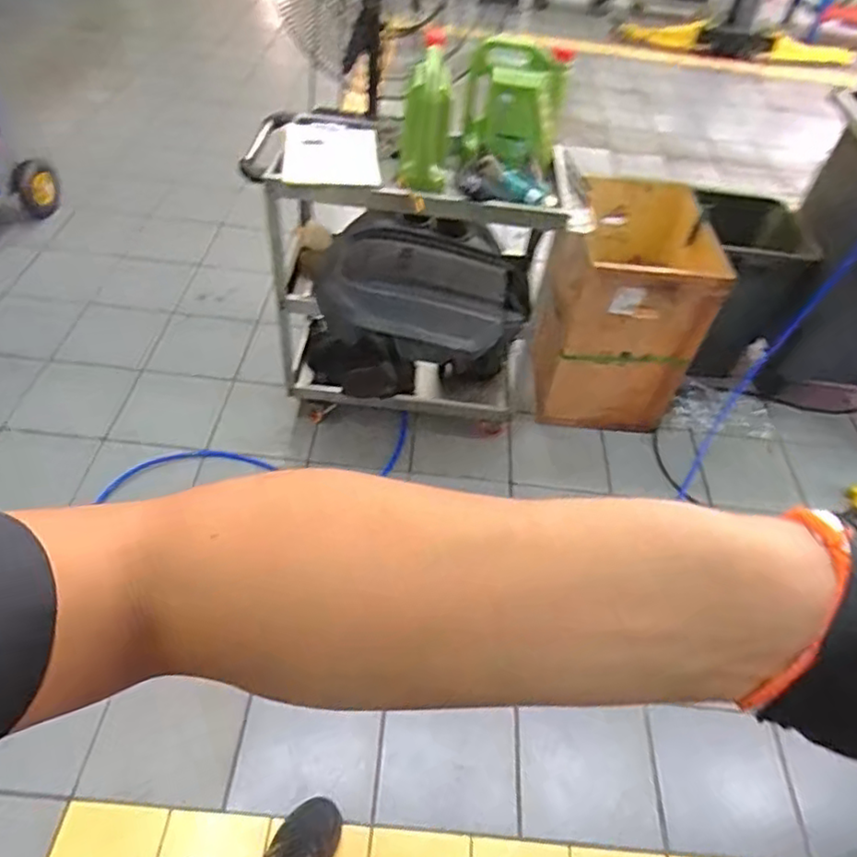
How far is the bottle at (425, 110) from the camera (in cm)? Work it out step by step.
Edge pixels: (434, 29), (419, 191)
True size: about 34.9 cm
Size in the image = sqrt((434 - 419)^2 + (191 - 29)^2) = 163 px
Focal length: about 630 px
Distance from the camera = focal length * true size / size in the image = 630 * 34.9 / 163 = 134.9 cm
